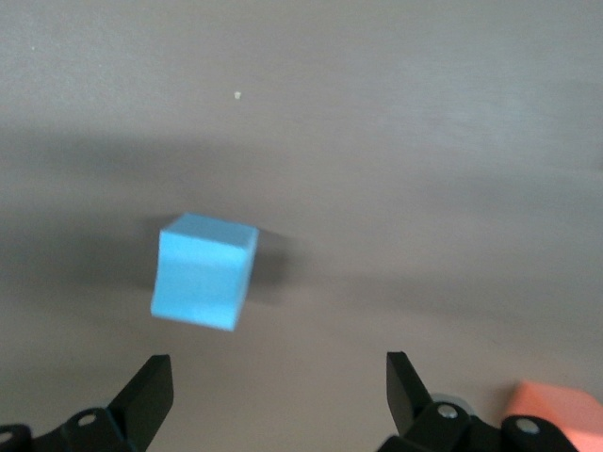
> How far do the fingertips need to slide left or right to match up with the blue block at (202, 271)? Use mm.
Looks like 54mm left.
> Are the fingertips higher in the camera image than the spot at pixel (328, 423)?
Yes.
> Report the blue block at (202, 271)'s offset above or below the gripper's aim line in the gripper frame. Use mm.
The gripper should go 23mm up.
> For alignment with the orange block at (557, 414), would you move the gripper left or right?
It's right for the orange block at (557, 414).
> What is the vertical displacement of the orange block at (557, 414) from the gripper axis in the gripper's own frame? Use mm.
Go 115mm down.
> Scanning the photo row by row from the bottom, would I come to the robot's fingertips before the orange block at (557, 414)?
No.
